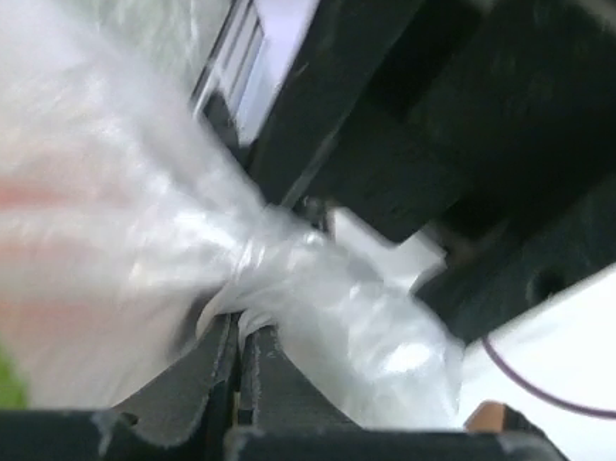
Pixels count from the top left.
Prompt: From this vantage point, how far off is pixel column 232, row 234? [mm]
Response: 141 millimetres.

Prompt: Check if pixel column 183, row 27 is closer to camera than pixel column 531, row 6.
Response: No.

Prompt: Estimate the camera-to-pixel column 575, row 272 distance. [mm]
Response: 127 millimetres.

